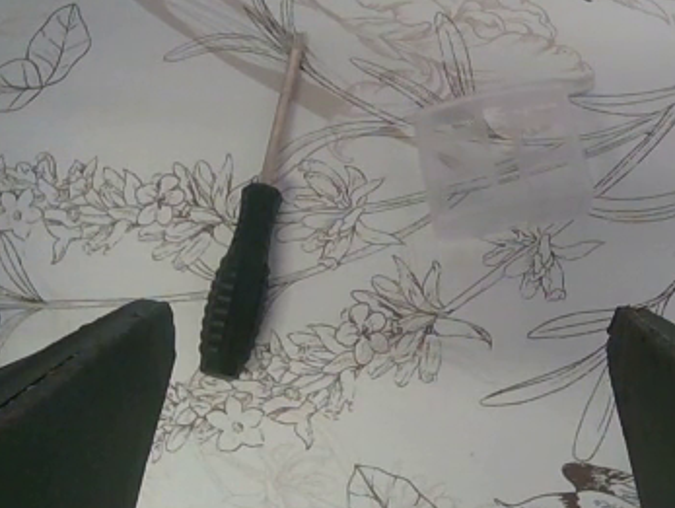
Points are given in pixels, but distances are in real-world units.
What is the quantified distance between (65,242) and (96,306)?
32 millimetres

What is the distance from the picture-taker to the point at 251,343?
0.932 ft

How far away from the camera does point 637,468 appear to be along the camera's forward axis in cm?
13.2

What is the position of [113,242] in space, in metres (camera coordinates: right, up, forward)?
(-0.089, 0.005, 0.315)

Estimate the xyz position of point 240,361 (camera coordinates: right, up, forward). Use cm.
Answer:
(-3.4, -3.8, 27.8)

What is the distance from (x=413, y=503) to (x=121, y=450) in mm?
161

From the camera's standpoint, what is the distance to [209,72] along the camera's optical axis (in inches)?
13.00

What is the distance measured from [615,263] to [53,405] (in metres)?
0.223

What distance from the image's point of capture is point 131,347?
0.418ft

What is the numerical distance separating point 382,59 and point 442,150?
1.95 inches

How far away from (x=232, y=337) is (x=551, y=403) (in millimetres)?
115

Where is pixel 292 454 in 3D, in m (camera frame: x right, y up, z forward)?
(-0.015, -0.071, 0.277)

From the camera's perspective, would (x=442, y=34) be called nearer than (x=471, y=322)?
No

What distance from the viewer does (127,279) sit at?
309 millimetres

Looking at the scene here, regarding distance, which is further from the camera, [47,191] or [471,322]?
[47,191]

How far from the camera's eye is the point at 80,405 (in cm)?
10.7

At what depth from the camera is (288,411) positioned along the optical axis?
0.924ft

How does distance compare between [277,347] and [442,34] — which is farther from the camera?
[442,34]

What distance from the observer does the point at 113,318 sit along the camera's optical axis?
0.132 m

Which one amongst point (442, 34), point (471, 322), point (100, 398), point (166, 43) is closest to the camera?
point (100, 398)

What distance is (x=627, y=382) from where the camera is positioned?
0.138 m

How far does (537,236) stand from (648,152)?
0.179ft

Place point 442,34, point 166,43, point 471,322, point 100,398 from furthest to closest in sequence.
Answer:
point 166,43 → point 442,34 → point 471,322 → point 100,398
